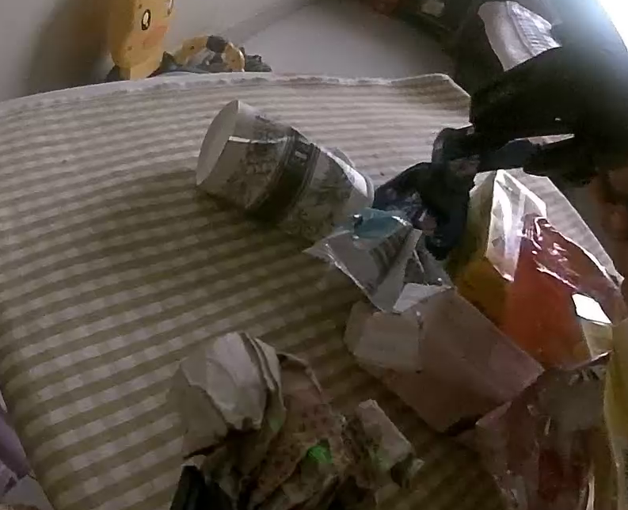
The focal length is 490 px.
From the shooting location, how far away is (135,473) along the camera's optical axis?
0.154 metres

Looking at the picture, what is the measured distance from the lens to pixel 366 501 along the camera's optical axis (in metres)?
0.102

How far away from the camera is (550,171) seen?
27.2cm

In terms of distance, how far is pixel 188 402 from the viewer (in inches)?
3.94

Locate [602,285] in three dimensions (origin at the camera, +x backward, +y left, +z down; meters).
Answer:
(-0.261, -0.176, 0.009)

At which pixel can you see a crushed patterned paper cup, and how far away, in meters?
[282, 172], 0.244 meters

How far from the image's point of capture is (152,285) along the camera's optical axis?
21.0cm

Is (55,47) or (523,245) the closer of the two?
(523,245)

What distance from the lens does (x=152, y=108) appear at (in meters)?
0.299

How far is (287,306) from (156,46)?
0.721 m

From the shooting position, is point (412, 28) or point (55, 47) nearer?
point (55, 47)

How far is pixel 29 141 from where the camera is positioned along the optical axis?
23.9 centimetres

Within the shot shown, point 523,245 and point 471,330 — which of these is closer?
point 471,330

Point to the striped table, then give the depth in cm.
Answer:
[98,275], 20.2 cm

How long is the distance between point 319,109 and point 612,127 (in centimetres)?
23.2

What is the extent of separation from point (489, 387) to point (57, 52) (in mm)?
745

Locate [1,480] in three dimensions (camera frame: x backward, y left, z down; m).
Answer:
(-0.423, 0.353, 0.240)

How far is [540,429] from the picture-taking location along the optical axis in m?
0.187

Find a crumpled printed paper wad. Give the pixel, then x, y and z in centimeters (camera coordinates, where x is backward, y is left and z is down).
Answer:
(282, 446), at (-9.9, 0.6, 4.1)

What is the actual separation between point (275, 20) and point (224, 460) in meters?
1.779
